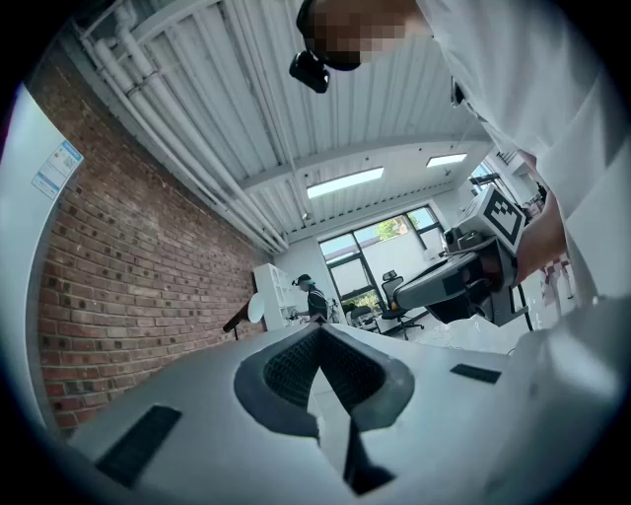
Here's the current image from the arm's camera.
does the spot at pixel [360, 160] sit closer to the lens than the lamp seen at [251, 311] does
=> Nope
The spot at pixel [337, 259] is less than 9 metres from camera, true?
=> Yep
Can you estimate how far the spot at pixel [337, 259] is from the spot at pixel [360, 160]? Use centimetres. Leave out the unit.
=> 226.5
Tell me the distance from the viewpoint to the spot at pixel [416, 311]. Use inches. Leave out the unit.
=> 110.4
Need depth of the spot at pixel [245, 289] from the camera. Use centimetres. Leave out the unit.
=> 180.7
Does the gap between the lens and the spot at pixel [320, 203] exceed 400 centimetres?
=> Nope
